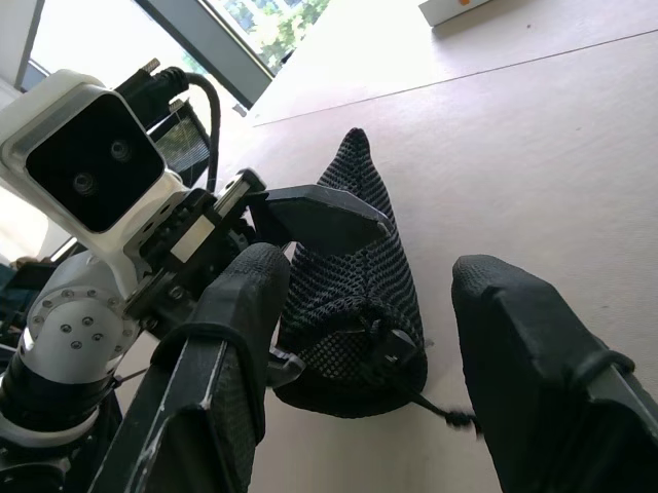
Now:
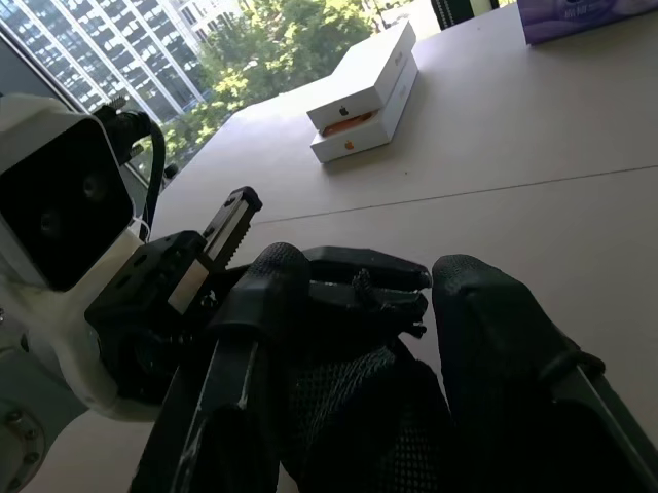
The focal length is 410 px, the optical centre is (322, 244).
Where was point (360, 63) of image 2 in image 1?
out of view
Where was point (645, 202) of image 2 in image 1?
out of view
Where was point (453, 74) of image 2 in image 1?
out of view
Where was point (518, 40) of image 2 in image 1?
out of view
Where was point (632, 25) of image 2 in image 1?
out of view
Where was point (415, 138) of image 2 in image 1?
out of view
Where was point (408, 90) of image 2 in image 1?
out of view
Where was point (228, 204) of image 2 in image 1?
moved
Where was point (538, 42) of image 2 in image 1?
out of view
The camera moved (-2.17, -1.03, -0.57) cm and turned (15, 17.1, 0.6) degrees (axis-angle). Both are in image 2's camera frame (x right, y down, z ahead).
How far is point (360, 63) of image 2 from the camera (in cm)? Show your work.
In image 1: out of view, so can't triangulate
Estimated depth ~ 46.9 cm
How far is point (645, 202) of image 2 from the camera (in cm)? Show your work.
In image 1: out of view, so can't triangulate
Estimated depth ~ 21.3 cm
